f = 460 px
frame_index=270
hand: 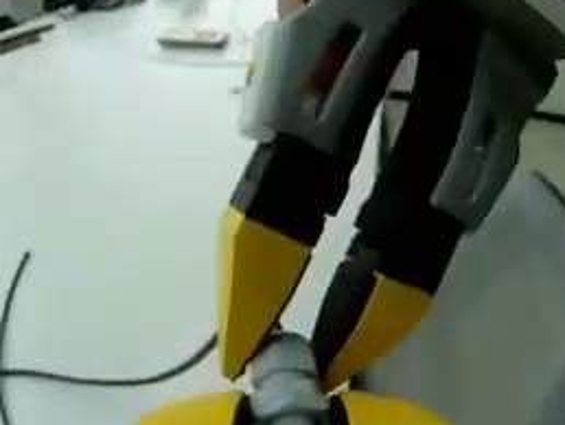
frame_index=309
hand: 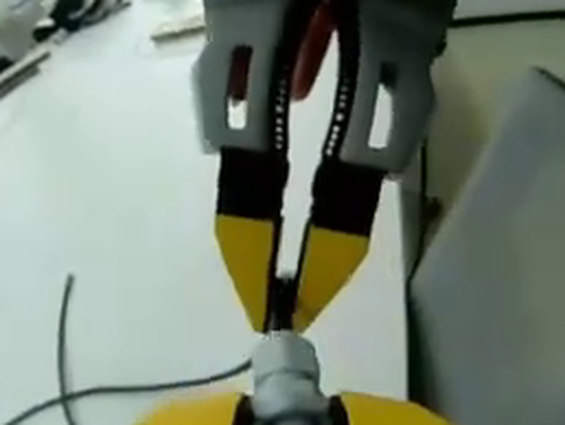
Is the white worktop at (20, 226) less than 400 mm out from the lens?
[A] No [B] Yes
A
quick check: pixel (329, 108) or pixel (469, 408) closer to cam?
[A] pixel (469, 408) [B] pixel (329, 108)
A
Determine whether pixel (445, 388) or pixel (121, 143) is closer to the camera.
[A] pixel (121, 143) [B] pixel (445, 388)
B
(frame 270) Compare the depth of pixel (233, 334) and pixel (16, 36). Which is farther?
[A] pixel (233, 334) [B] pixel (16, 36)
B
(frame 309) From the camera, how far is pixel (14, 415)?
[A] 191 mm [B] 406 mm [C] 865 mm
B
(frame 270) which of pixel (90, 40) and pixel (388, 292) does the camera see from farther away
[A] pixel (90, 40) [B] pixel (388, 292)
A
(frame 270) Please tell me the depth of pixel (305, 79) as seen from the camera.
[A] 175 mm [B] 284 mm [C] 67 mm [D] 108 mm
D
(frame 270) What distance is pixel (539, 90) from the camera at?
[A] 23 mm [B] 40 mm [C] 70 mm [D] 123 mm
D
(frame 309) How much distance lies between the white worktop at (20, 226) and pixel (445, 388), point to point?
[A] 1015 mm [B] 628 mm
B
